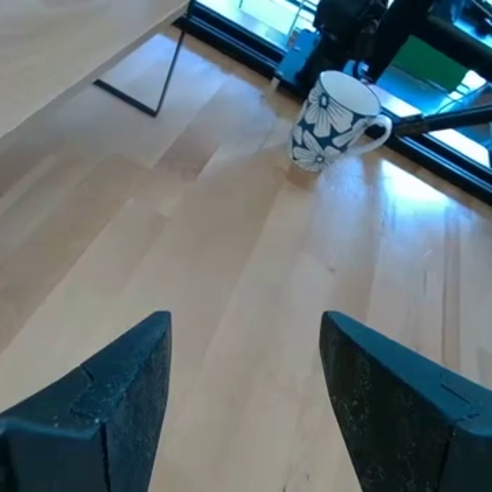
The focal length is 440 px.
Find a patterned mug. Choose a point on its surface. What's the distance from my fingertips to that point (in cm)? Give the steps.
Where the fingertips would meet: at (244, 327), depth ≈ 11.0 cm
Patterned mug: at (340, 110), depth ≈ 52.3 cm
Forward = object depth - fingertip depth = 52.3 - 11.0 = 41.3 cm
Right of the fingertips ≈ 15.3 cm
Down from the fingertips ≈ -18.6 cm
Distance = √(forward² + right² + down²) = √(41.3² + 15.3² + (-18.6)²) = 47.8 cm
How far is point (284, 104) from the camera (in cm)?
68.5
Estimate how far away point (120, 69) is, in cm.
59.1
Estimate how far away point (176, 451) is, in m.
0.333
